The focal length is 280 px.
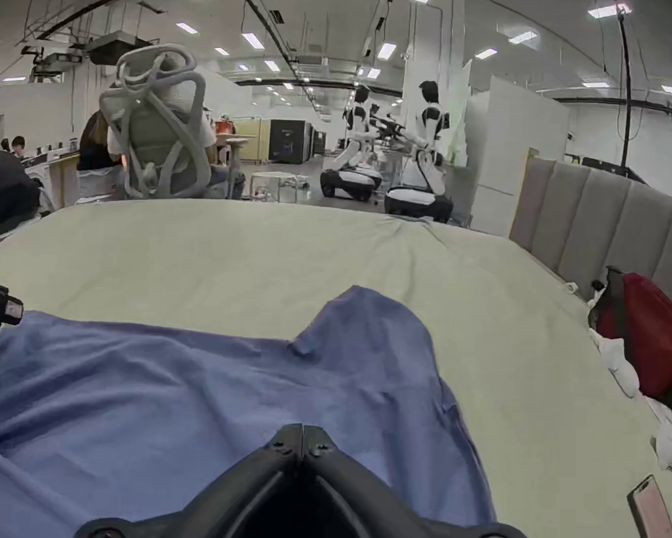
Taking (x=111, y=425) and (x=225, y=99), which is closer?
(x=111, y=425)

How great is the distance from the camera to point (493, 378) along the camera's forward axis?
292mm

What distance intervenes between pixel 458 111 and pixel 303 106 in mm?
4703

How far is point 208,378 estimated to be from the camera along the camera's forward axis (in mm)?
239

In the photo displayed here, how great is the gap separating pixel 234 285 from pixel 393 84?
24.976 feet

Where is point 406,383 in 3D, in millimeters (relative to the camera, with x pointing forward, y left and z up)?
(245, -68, -106)

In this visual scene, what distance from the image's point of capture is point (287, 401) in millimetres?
222

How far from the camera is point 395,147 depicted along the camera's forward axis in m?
3.234

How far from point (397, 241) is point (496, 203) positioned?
2628 mm

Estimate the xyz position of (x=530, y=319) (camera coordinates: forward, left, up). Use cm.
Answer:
(43.6, -36.2, -8.0)

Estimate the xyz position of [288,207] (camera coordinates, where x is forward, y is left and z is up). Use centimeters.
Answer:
(92.4, 15.5, 21.0)

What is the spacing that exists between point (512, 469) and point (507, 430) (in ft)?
0.155

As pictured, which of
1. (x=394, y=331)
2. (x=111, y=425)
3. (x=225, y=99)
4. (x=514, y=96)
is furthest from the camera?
(x=225, y=99)

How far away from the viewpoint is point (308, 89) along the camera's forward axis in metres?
6.263

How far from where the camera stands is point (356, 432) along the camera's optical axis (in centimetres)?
19.7

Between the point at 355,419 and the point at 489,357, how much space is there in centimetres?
22.4

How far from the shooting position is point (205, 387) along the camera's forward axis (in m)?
0.227

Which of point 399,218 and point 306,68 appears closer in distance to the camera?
point 399,218

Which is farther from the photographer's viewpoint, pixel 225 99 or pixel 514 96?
pixel 225 99

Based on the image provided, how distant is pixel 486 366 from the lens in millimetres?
311

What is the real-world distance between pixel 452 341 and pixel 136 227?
78.4cm

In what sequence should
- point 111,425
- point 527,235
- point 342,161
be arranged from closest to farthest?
point 111,425
point 527,235
point 342,161

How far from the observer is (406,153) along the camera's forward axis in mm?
3081
